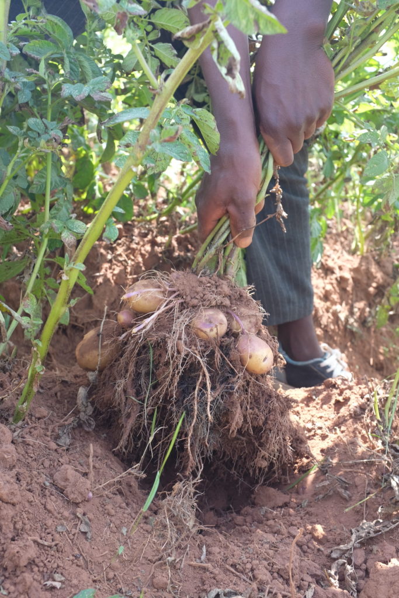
How far does the camera sit from the shoe at x=314, y=369? Answer in centimetres. A rough figure will do. Don't use digits.
One hundred fifty-seven centimetres.

What's the as-the-crow-flies distance from the striped trousers at x=283, y=249 to the clump of soil at x=197, y=384? Answer in centimetres. A rough figure will do. Don't use digits.
Forty-four centimetres.

I need to know which is nearer the camera, the clump of soil at x=197, y=384 or the striped trousers.
The clump of soil.

